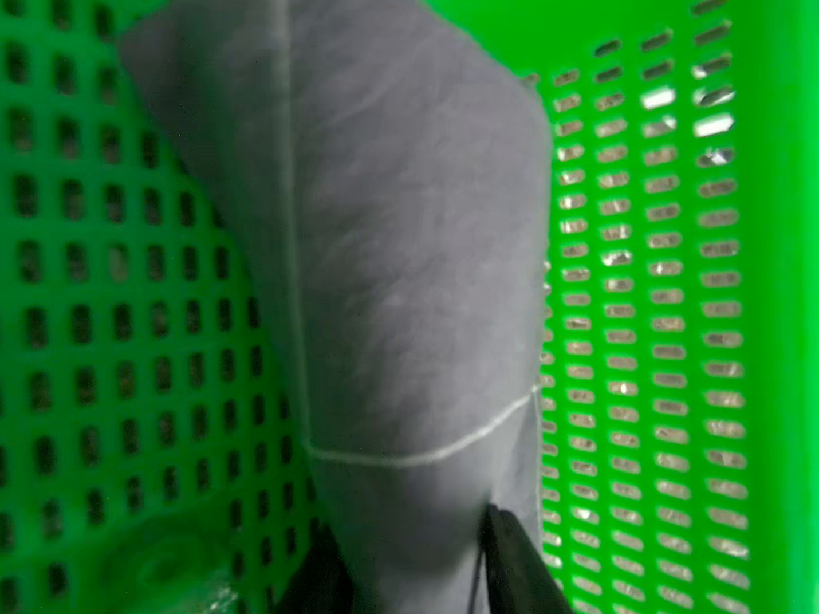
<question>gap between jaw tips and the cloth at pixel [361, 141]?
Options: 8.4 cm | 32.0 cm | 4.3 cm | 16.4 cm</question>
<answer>8.4 cm</answer>
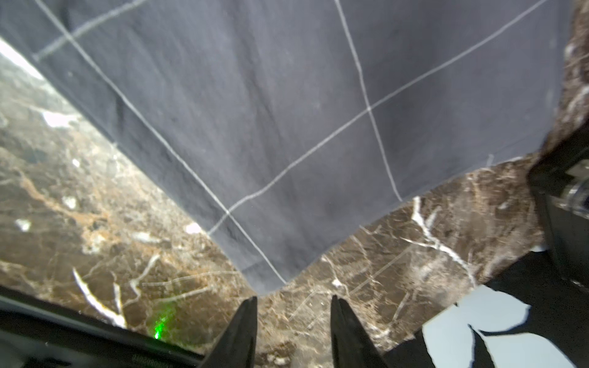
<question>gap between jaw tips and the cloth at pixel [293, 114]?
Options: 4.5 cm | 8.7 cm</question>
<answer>8.7 cm</answer>
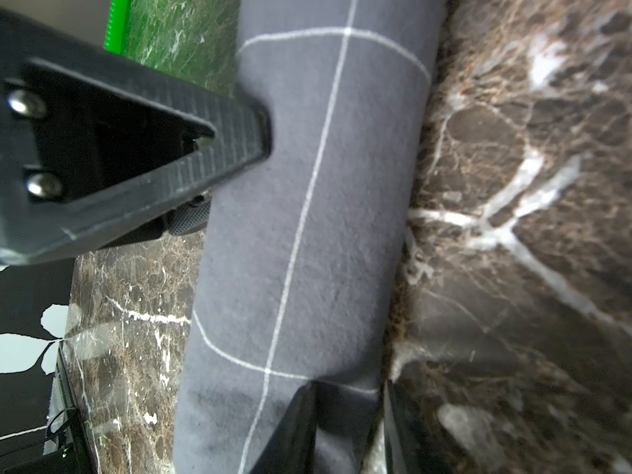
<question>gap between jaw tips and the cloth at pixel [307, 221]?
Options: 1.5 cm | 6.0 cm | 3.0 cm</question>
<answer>6.0 cm</answer>
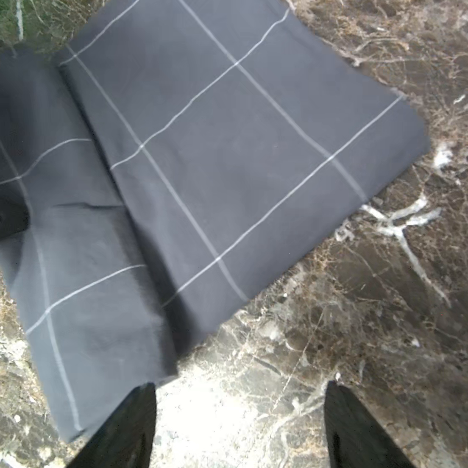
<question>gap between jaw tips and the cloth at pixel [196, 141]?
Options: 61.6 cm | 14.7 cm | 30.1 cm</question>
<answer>14.7 cm</answer>
